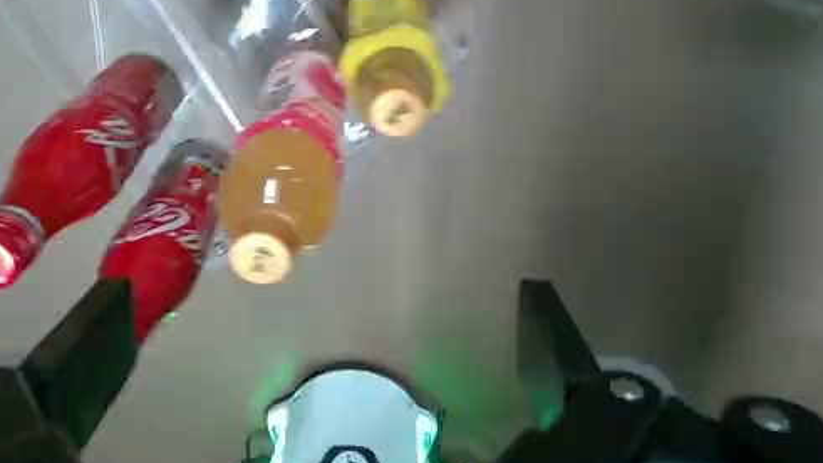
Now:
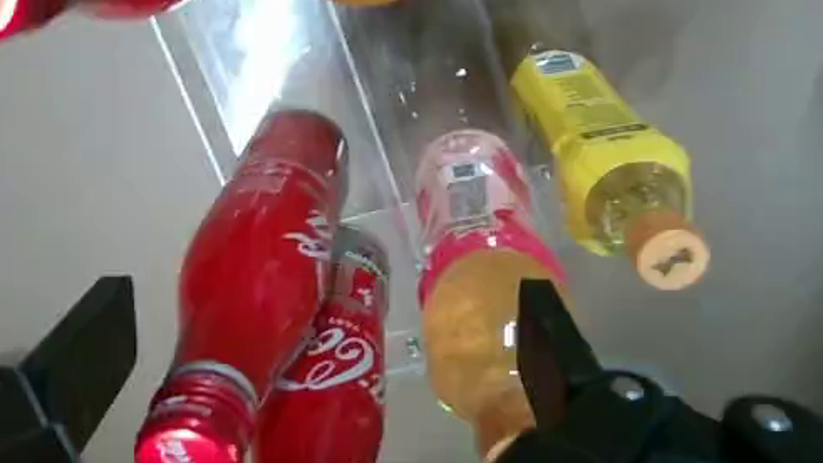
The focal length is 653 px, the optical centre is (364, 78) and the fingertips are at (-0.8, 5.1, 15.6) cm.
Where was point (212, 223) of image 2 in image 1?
[35, 133]
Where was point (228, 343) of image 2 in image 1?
[26, 196]
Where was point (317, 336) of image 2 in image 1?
[145, 209]
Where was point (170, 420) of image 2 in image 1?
out of view
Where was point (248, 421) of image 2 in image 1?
[29, 240]
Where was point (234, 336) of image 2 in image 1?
[31, 192]
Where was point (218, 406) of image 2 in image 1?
[8, 229]
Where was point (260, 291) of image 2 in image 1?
[56, 166]
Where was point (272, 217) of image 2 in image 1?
[72, 121]
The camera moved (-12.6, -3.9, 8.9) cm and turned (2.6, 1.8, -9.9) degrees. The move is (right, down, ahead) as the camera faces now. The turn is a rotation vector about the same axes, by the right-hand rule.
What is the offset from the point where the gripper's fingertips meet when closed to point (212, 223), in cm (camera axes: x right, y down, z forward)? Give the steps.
Match in image 1: (35, 133)
Lens distortion: small
Without the rotation = (35, 133) rotated by (-2.6, -1.8, 9.9) degrees = (1, 104)
Parallax in x = 1 - 212 = -211 px
Pixels from centre = 1 - 364 = -363 px
Depth = (focal length * move right - pixels from centre * move ahead) / parallax = (653 * (-12.6) - (-363) * 8.9) / (-211) = (-8227.8 - (-3230.7)) / (-211) = -4997.1 / (-211) = 23.7 cm
Right of the camera = (x - centre x) * depth / focal length = (212 - 364) * 23.7 / 653 = -5.5 cm
Down from the camera = (y - centre y) * depth / focal length = (223 - 78) * 23.7 / 653 = 5.3 cm
From the fingertips = (right, down, depth) - fingertips = (-5.5, 5.3, 23.7) - (-0.8, 5.1, 15.6) = (-4.7, 0.2, 8.1) cm
Between the fingers? no
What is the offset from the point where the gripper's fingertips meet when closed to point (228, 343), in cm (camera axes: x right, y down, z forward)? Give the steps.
Match in image 1: (26, 196)
Lens distortion: small
Without the rotation = (26, 196) rotated by (-2.6, -1.8, 9.9) degrees = (-21, 166)
Parallax in x = -21 - 228 = -249 px
Pixels from centre = -21 - 364 = -385 px
Depth = (focal length * move right - pixels from centre * move ahead) / parallax = (653 * (-12.6) - (-385) * 8.9) / (-249) = (-8227.8 - (-3426.5)) / (-249) = -4801.3 / (-249) = 19.3 cm
Right of the camera = (x - centre x) * depth / focal length = (228 - 364) * 19.3 / 653 = -4.0 cm
Down from the camera = (y - centre y) * depth / focal length = (343 - 78) * 19.3 / 653 = 7.8 cm
From the fingertips = (right, down, depth) - fingertips = (-4.0, 7.8, 19.3) - (-0.8, 5.1, 15.6) = (-3.2, 2.7, 3.7) cm
Between the fingers? no
